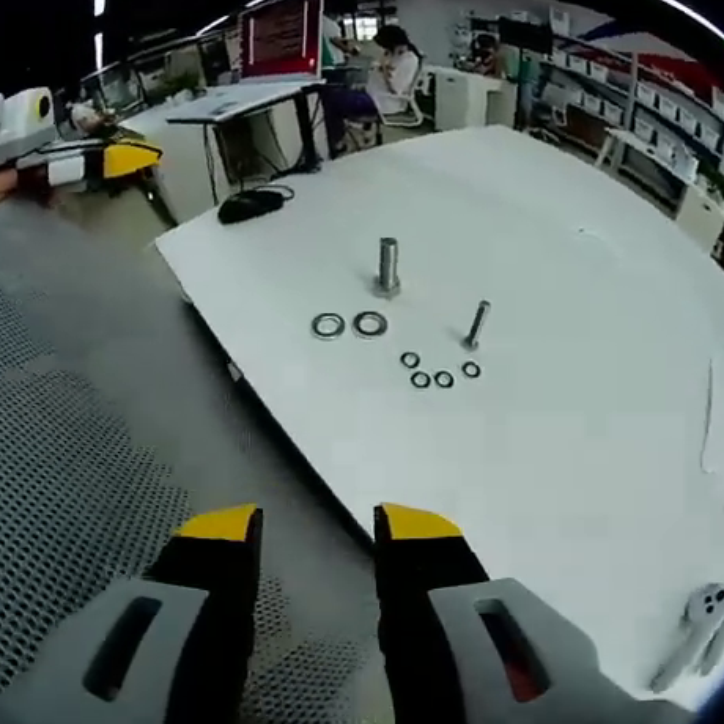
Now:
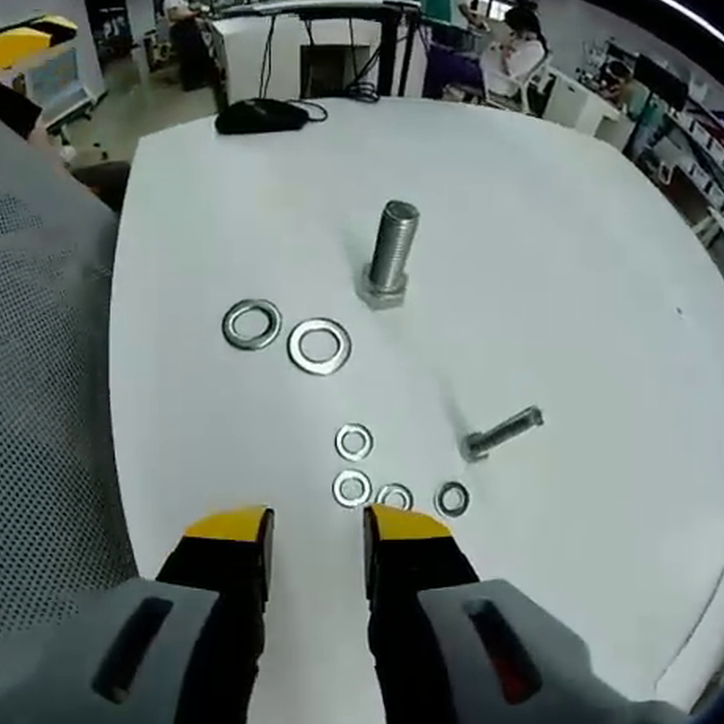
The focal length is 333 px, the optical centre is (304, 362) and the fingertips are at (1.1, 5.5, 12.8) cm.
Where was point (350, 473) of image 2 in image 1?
[415, 374]
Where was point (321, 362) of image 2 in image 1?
[375, 332]
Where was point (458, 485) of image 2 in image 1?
[471, 362]
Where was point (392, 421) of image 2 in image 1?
[424, 345]
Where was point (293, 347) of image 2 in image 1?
[356, 330]
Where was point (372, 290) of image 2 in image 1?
[384, 289]
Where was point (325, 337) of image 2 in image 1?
[370, 320]
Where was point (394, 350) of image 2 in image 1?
[411, 314]
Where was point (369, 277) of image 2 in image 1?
[379, 283]
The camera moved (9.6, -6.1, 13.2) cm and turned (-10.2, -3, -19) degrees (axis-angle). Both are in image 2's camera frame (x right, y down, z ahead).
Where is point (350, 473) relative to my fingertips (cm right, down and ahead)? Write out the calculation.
Same point in image 1: (415, 374)
Lens distortion: small
With the camera's turn undone = (415, 374) rotated by (10.2, 3, 19) degrees = (434, 354)
Shift in y = 354 - 473 = -119 px
Pixels from centre = 354 - 362 = -8 px
Depth = (focal length · move down - pixels from centre · move ahead) / shift = (333 · (-6.1) - (-8) · 13.2) / (-119) = (-2031.3 - (-105.6)) / (-119) = -1925.7 / (-119) = 16.2 cm
Right of the camera ≈ 2.3 cm
Down from the camera ≈ 5.6 cm
Offset = (right, down, depth) - fingertips = (2.3, 5.6, 16.2) - (1.1, 5.5, 12.8) = (1.2, 0.1, 3.4) cm
Between the fingers? no
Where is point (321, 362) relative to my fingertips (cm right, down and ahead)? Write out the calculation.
Same point in image 1: (375, 332)
Lens distortion: small
With the camera's turn undone = (375, 332) rotated by (10.2, 3, 19) degrees = (411, 300)
Shift in x = 411 - 321 = 90 px
Pixels from centre = 411 - 304 = 107 px
Depth = (focal length · move right - pixels from centre · move ahead) / shift = (333 · 9.6 - 107 · 13.2) / 90 = (3196.8 - 1412.4) / 90 = 1784.4 / 90 = 19.8 cm
Right of the camera = (x - centre x) · depth / focal length = (321 - 304) · 19.8 / 333 = 1.0 cm
Down from the camera = (y - centre y) · depth / focal length = (362 - 362) · 19.8 / 333 = 0.0 cm
Offset = (right, down, depth) - fingertips = (1.0, 0.0, 19.8) - (1.1, 5.5, 12.8) = (-0.1, -5.5, 7.0) cm
Between the fingers? no
